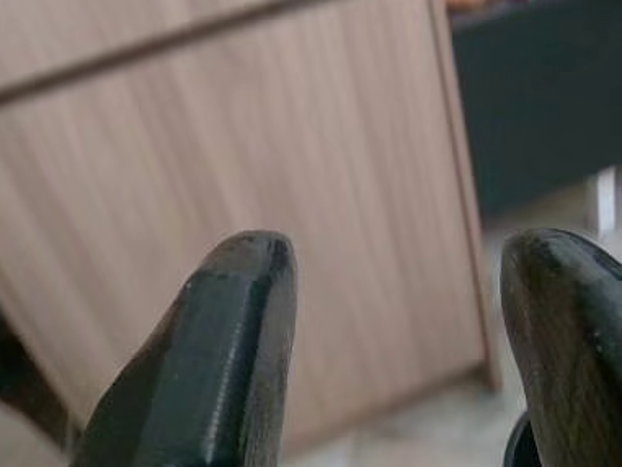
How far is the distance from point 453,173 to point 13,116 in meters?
0.520

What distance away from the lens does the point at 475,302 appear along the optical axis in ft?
3.238

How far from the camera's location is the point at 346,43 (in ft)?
2.431

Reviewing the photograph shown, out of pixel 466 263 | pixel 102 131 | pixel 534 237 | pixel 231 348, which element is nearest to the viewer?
pixel 231 348

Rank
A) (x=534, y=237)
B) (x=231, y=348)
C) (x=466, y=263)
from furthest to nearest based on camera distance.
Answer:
(x=466, y=263), (x=534, y=237), (x=231, y=348)

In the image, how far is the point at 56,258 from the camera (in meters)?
0.775

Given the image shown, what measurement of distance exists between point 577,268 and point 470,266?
0.896 metres

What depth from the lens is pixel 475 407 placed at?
1.084 meters

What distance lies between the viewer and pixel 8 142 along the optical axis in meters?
0.699

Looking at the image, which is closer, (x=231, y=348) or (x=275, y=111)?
(x=231, y=348)

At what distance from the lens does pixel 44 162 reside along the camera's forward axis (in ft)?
2.357

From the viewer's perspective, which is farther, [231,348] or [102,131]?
[102,131]

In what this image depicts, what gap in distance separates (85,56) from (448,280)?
560 mm

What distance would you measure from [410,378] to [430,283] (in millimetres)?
171

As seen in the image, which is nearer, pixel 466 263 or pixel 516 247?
pixel 516 247

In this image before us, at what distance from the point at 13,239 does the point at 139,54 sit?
0.814 ft

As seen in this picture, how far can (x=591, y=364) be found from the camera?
0.220ft

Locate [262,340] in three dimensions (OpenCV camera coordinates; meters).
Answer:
(-0.005, 0.011, 0.071)

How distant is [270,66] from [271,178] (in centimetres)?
13.6

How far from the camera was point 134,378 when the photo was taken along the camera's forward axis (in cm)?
6.7

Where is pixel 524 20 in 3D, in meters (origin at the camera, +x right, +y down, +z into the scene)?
(0.315, -0.315, 0.952)

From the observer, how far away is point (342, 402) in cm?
100.7

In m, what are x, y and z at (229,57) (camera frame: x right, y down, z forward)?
(-0.088, -0.190, 0.714)
